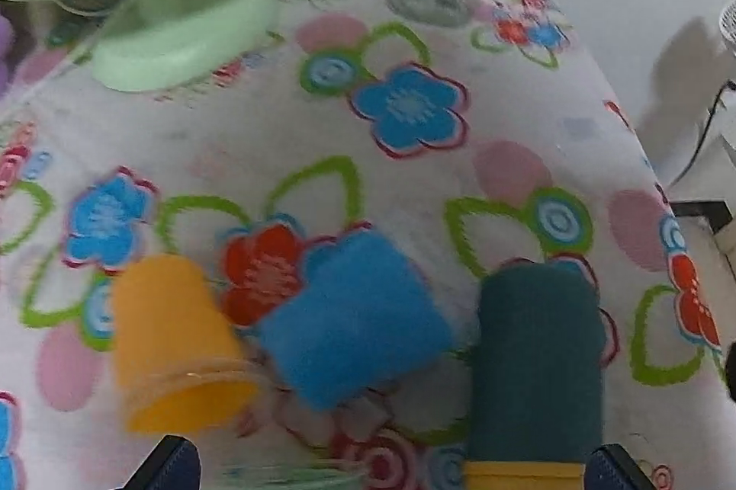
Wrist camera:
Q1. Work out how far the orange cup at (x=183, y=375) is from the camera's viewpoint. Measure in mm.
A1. Around 171 millimeters.

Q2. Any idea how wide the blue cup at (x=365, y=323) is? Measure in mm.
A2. The blue cup at (x=365, y=323): about 71 millimeters.

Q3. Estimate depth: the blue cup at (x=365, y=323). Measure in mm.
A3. That's 192 millimeters.

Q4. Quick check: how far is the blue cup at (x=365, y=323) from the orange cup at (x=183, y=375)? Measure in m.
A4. Roughly 0.077 meters in a straight line.

